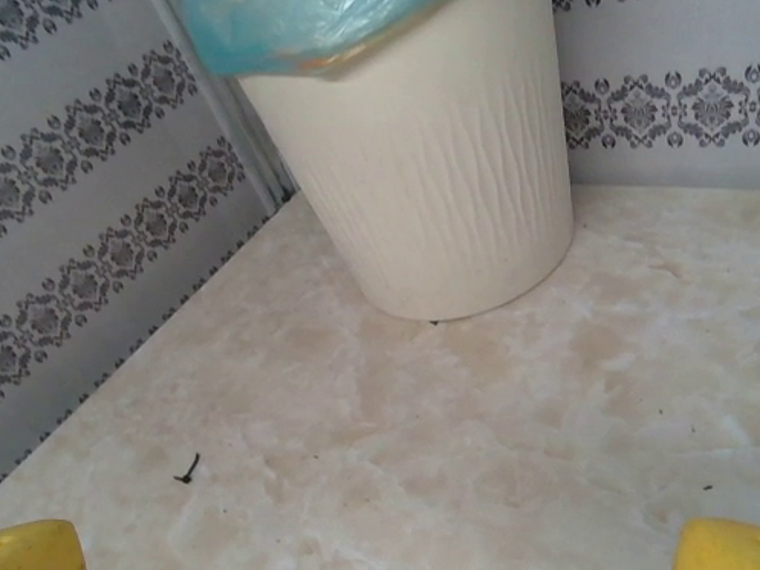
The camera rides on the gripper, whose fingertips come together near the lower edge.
Input: In the left-right direction, how far is the bin at (427, 155) from the fingers in mm?
Output: right by 37 millimeters
Input: Distance from the jaw tips to the bin at (427, 155) along the approach axis in mm?
Output: 359 millimeters
